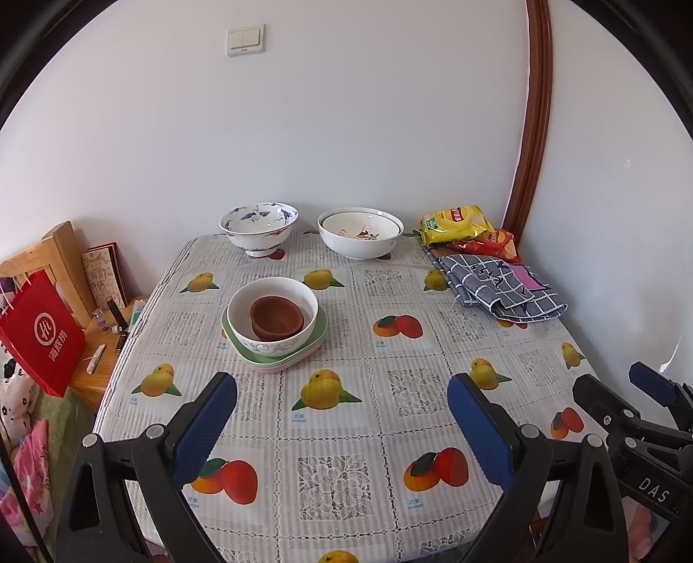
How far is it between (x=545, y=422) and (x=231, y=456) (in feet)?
1.432

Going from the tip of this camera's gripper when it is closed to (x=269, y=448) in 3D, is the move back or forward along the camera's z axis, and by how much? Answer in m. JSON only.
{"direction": "forward", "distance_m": 0.135}

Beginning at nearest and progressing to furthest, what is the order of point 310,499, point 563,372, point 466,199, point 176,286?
1. point 310,499
2. point 563,372
3. point 176,286
4. point 466,199

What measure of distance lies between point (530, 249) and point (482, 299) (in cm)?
46.4

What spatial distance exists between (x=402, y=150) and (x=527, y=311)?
1.602 feet

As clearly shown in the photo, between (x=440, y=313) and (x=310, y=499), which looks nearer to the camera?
(x=310, y=499)

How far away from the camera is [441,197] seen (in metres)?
0.685

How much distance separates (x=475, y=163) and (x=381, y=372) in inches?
25.66

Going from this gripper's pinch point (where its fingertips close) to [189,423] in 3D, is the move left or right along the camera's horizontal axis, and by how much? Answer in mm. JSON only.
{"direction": "left", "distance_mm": 51}

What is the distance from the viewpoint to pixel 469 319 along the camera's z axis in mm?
453

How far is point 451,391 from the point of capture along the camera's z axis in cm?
10.8

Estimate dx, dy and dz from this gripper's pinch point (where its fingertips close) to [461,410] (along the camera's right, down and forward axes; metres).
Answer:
(0.050, 0.011, -0.034)

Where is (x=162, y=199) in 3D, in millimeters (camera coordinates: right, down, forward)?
(-494, -280, 571)

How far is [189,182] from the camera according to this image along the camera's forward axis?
0.564 meters

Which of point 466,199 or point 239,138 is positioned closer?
point 239,138

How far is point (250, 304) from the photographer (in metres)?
0.365

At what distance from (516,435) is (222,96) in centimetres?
74.0

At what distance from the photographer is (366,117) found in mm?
535

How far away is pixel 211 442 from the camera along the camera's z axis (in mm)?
83

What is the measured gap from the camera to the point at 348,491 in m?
0.233

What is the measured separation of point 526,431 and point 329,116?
67.4 cm

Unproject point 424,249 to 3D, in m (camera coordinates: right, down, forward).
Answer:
(0.206, -0.130, 0.642)

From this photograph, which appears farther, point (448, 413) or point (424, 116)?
point (424, 116)

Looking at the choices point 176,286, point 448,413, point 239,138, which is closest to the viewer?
point 448,413

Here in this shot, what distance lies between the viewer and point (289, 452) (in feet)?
0.871

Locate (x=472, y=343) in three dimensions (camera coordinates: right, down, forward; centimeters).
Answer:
(21.9, 7.2, 40.9)

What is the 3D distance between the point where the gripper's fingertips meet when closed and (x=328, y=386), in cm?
22.4
